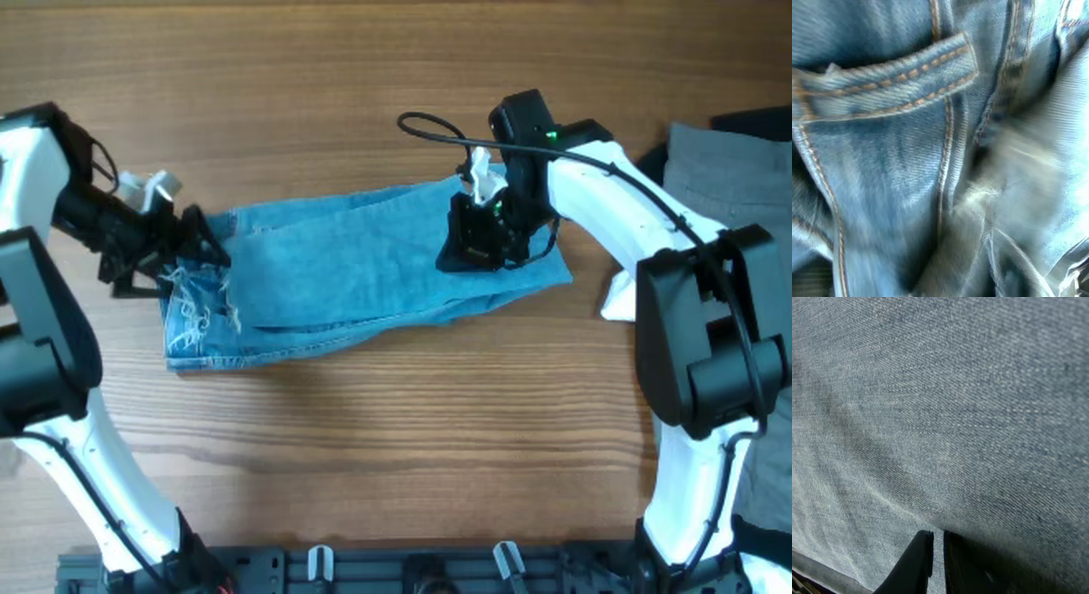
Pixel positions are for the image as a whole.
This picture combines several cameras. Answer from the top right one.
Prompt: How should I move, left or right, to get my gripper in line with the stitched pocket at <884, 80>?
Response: Left.

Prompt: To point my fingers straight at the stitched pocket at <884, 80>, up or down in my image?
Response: Up.

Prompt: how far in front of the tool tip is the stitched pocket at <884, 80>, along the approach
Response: 2.6 cm.

